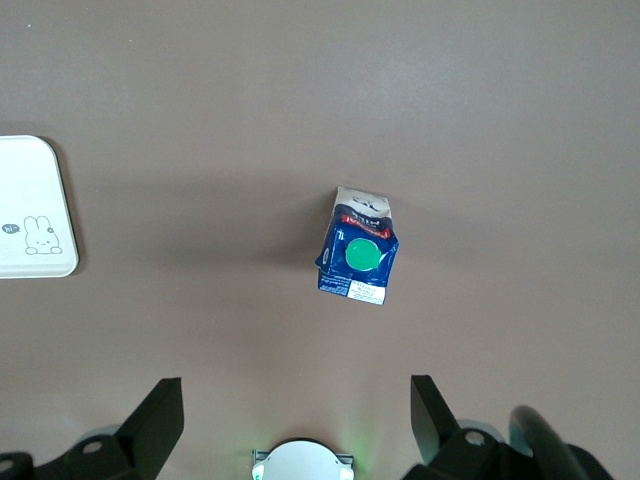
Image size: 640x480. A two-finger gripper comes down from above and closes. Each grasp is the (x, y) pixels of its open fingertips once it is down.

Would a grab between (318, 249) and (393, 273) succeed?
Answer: Yes

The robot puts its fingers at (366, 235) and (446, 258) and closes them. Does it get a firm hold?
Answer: No

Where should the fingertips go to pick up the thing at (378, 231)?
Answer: [[317, 241], [397, 265]]

